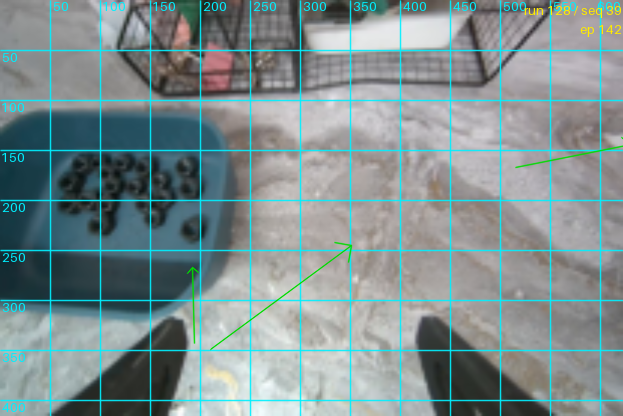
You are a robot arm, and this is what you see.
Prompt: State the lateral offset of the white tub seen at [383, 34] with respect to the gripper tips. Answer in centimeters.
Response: right: 8.6

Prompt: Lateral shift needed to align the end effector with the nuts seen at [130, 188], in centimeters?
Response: left: 19.6

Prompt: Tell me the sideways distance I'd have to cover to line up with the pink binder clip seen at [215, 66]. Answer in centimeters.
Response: left: 11.3

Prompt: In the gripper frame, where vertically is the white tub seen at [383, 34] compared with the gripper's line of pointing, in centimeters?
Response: up: 10.0

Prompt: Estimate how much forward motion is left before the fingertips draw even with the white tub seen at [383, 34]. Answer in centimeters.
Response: 26.1

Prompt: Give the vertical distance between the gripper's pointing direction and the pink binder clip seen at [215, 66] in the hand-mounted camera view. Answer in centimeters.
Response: up: 6.8

